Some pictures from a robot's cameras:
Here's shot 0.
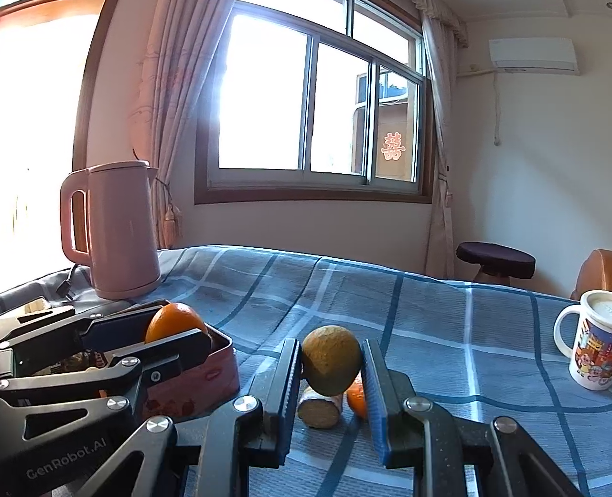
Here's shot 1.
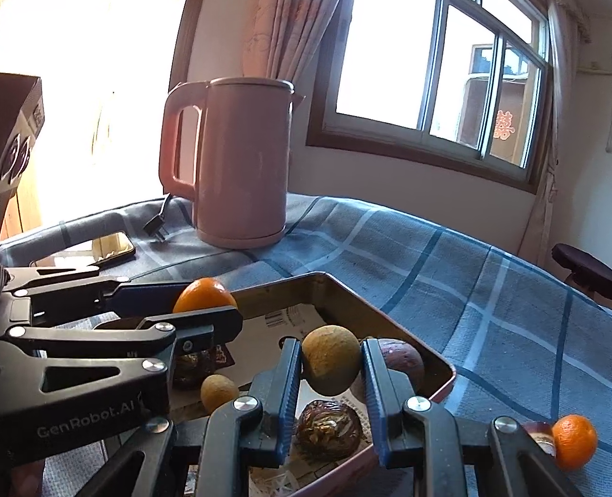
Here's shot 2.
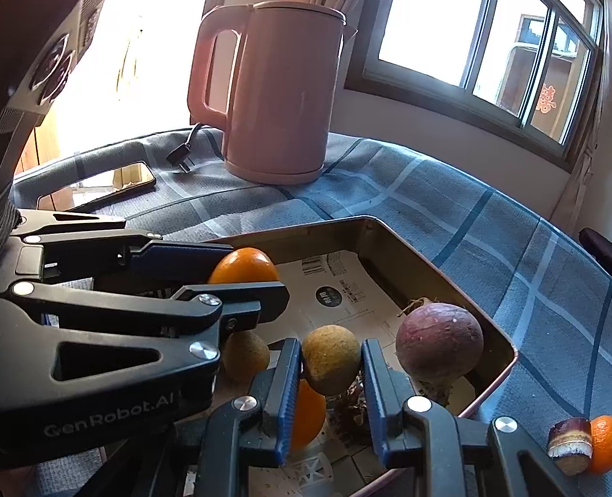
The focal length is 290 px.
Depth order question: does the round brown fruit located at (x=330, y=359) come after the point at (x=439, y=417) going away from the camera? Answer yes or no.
yes
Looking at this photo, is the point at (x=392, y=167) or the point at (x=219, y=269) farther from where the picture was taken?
point at (x=392, y=167)
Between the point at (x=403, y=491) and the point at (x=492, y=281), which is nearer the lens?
point at (x=403, y=491)
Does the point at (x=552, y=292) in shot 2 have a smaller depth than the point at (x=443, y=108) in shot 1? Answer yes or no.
yes
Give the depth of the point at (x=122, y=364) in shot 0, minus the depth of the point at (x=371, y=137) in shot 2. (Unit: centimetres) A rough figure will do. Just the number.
-102
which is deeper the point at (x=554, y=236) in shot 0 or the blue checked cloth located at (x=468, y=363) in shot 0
point at (x=554, y=236) in shot 0
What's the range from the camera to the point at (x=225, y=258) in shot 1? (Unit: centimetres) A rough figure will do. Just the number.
35
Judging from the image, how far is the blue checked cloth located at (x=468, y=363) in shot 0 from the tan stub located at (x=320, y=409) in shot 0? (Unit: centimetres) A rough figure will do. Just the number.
19
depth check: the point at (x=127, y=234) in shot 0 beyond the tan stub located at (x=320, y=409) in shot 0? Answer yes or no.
yes
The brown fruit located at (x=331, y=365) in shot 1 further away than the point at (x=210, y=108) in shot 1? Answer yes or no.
no
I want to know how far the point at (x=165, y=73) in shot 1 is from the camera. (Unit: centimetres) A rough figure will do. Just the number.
85
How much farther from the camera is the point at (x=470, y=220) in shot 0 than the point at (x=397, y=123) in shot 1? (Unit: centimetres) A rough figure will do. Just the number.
95
